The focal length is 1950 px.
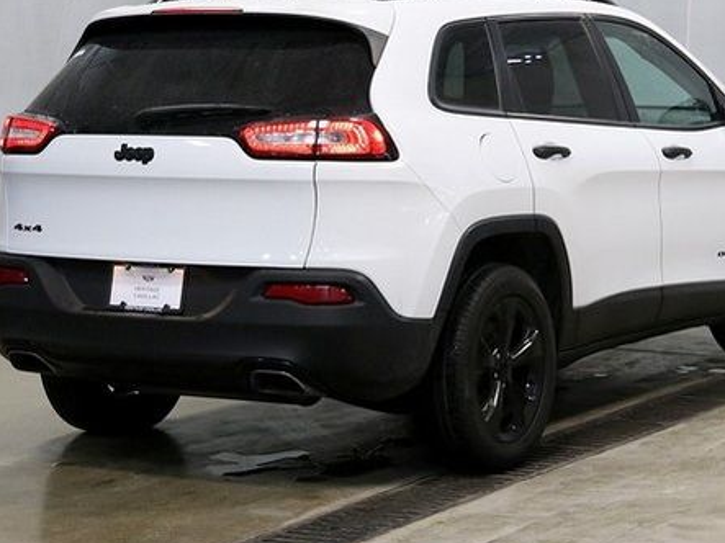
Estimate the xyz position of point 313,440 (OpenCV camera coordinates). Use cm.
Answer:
(-19, 65, 747)

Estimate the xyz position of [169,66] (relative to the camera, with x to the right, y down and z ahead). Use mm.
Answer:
(-650, -691, 6558)

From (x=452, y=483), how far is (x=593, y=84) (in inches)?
68.4

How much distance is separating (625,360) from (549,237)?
263 centimetres

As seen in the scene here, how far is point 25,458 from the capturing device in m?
7.12

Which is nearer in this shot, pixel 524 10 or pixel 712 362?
pixel 524 10

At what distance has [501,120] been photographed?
679 cm

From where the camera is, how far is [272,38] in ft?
21.3

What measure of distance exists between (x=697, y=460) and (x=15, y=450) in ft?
8.19

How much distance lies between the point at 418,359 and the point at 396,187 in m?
0.57

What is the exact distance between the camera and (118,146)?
6434 mm

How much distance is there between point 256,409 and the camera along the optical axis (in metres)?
8.12

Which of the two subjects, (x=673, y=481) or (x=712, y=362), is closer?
(x=673, y=481)

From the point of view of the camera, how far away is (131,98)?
258 inches

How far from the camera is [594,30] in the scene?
7.59m

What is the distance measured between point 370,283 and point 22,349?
1.27 metres

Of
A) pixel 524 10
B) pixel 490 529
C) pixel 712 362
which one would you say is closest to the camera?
pixel 490 529

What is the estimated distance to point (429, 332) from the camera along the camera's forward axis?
20.9 ft

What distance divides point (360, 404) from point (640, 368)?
2.99m

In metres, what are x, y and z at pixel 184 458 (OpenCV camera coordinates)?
(-0.65, 0.68, 7.13)

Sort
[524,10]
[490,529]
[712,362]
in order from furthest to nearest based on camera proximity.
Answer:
[712,362] > [524,10] > [490,529]

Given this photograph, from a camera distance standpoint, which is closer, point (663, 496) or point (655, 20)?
point (663, 496)

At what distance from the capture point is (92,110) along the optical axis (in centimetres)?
661
